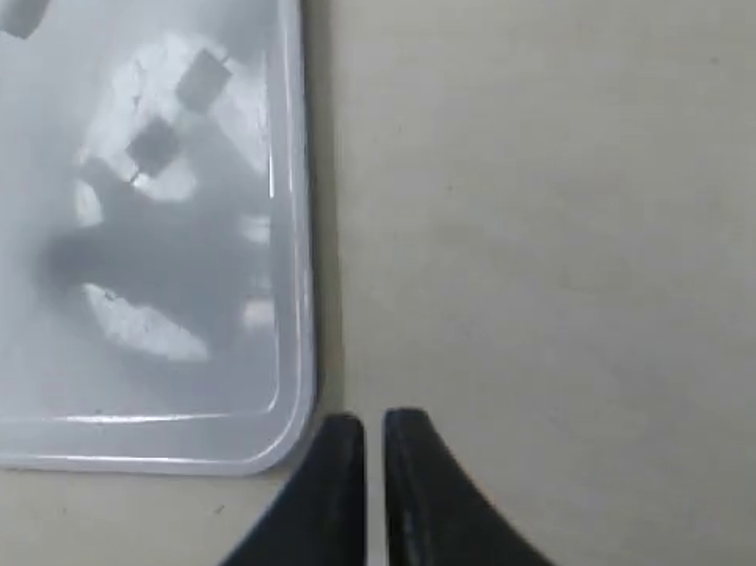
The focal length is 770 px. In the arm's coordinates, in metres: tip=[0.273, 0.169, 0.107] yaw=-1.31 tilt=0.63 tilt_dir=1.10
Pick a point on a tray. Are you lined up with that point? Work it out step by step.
Tray: pixel (126, 278)
Going straight down, the gripper lands at: (558, 399)
Offset right in the image ~ -0.168 m
Offset up in the image ~ 0.034 m
Image right, in the arm's axes = (cos(yaw), sin(yaw)) = (cos(-1.31), sin(-1.31)) = (0.258, -0.966)
Image up, in the arm's axes = (-sin(yaw), cos(yaw)) = (0.966, 0.258)
Move = offset right * image right + offset up * image up = -0.168 * (0.258, -0.966) + 0.034 * (0.966, 0.258) = (-0.011, 0.171) m
Goal = tip + move = (0.273, 0.169) + (-0.011, 0.171) = (0.262, 0.340) m
Length of the move = sqrt((-0.011)**2 + 0.171**2) = 0.171 m
Lined up (within 0.02 m)? 0.171 >= 0.02, so no
